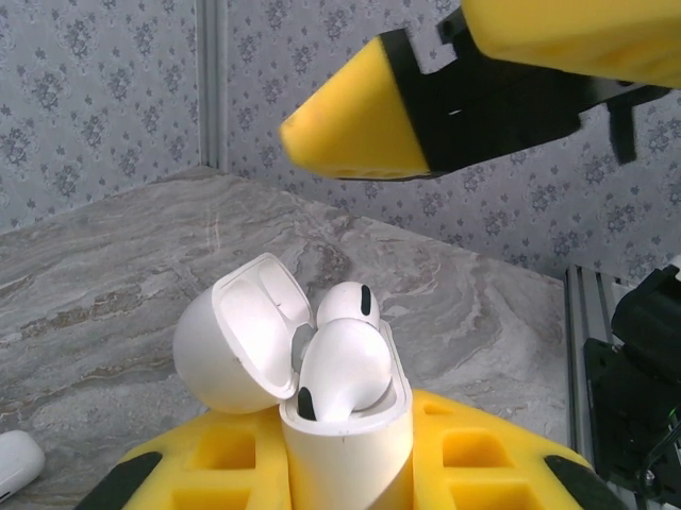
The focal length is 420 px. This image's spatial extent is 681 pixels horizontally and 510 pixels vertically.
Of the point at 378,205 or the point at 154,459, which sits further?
the point at 378,205

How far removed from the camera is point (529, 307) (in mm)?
570

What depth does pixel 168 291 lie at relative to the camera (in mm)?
491

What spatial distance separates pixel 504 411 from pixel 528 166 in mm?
417

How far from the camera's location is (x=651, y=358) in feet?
1.187

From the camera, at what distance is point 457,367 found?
450mm

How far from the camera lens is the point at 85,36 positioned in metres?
0.589

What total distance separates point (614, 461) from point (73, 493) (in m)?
0.433

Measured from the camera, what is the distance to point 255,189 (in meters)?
0.779

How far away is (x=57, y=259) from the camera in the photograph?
1.679ft

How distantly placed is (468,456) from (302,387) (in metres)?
0.031

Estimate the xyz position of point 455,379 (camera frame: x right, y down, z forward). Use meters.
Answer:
(0.115, 0.129, 0.434)

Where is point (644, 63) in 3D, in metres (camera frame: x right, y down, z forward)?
(0.055, -0.036, 0.076)

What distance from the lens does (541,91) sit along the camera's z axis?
0.142 meters

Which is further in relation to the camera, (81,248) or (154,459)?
(81,248)

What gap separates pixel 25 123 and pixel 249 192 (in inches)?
13.23

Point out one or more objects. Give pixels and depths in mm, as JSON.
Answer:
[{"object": "open charging case", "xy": [346, 447], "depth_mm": 57}]

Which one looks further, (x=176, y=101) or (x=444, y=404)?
(x=176, y=101)
